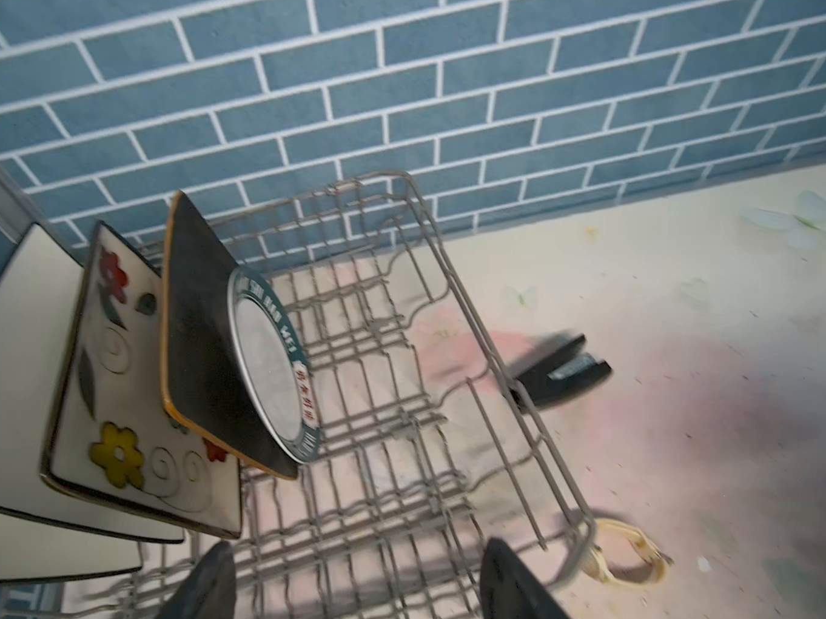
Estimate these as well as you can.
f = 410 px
how far left or right do the fingers have to go to be in line with the black plate @ column 197, row 352
Reply in plain English. Measured left/right from the fingertips, the black plate @ column 197, row 352 sits 12.0 cm left.
how far left or right do the fingers have to go to be in line with the flowered plate @ column 117, row 379
Reply in plain English. Measured left/right from the fingertips, the flowered plate @ column 117, row 379 sits 17.7 cm left.
how far left or right do the fingers have to go to be in line with the round teal-rimmed plate @ column 271, row 373
Reply in plain English. Measured left/right from the fingertips, the round teal-rimmed plate @ column 271, row 373 sits 8.1 cm left.
